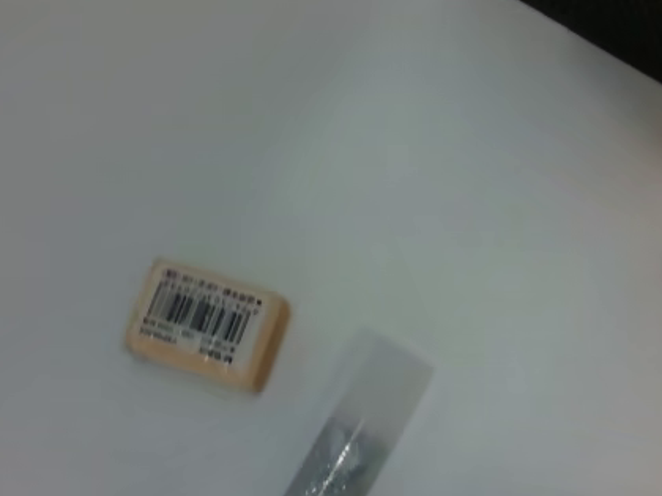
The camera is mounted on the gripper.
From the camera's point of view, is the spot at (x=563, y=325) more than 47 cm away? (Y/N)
N.
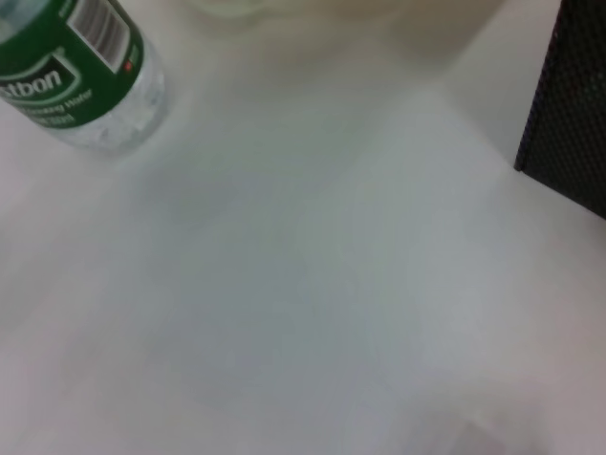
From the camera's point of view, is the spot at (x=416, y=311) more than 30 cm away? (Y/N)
N.
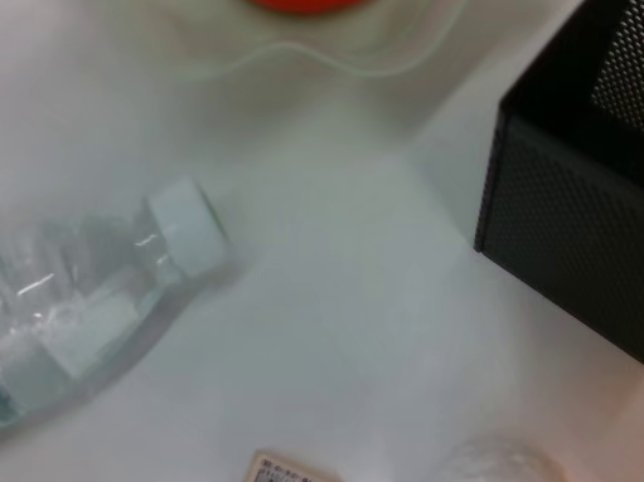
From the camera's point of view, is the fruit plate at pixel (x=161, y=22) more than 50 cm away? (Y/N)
N.
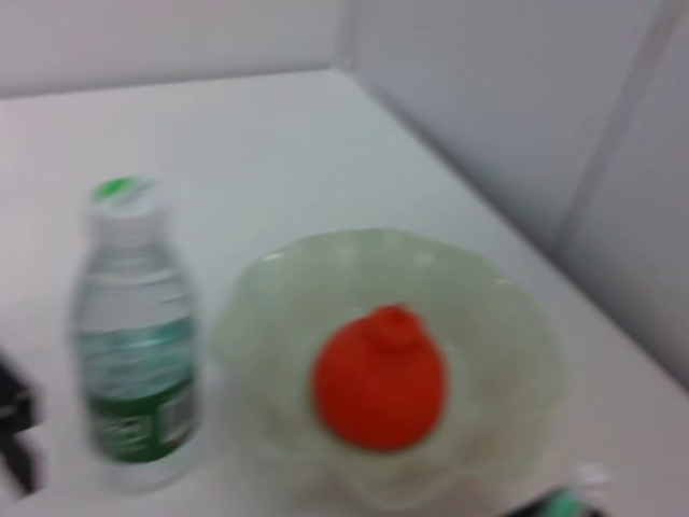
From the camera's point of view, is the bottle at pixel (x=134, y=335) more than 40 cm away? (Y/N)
N.
